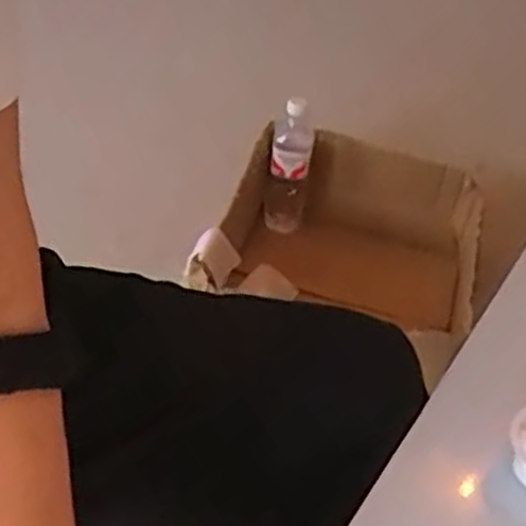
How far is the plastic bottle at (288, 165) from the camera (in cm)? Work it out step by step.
Edge pixels: (299, 97), (279, 233)
Actual span ≈ 22.0 cm
Span in pixels = √((299 - 279)² + (233 - 97)²) = 137 px
Focal length ≈ 800 px
Depth = focal length × actual span / span in pixels = 800 × 22.0 / 137 = 128.5 cm
